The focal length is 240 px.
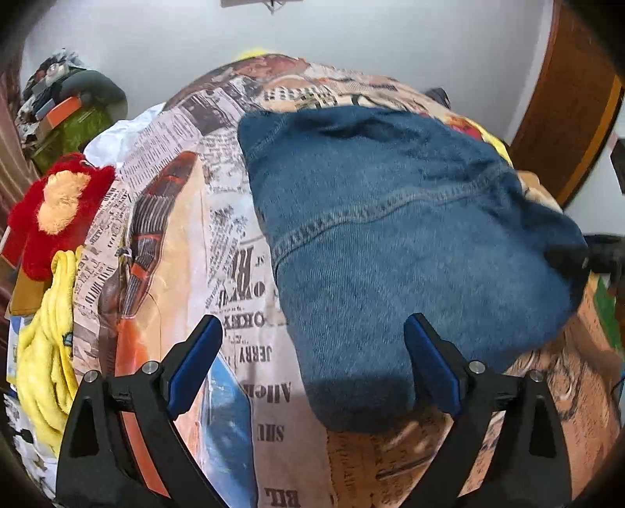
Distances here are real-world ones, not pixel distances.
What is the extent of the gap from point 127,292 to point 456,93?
1989mm

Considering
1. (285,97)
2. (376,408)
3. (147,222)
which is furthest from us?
(285,97)

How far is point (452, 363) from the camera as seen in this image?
0.068 meters

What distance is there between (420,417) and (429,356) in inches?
3.01

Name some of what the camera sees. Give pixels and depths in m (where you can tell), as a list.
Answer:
- bed [176,242]: 0.253 m
- red plush toy [59,211]
- folded jeans [391,242]: 0.141 m

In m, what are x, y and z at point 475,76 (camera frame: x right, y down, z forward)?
(1.161, -1.255, 1.075)

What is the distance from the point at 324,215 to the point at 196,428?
0.680 ft

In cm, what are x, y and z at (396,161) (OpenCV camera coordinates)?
(6.9, -7.4, 18.1)

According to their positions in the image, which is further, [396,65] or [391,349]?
[396,65]

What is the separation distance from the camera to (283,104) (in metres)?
0.408

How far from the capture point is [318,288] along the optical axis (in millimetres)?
139

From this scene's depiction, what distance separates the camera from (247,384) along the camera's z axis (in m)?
0.174

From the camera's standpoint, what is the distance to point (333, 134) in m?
0.209

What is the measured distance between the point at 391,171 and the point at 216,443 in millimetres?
261

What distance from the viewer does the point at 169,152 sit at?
350 millimetres

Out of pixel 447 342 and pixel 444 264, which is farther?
pixel 444 264

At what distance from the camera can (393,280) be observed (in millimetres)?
130

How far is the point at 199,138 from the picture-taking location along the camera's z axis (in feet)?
1.202
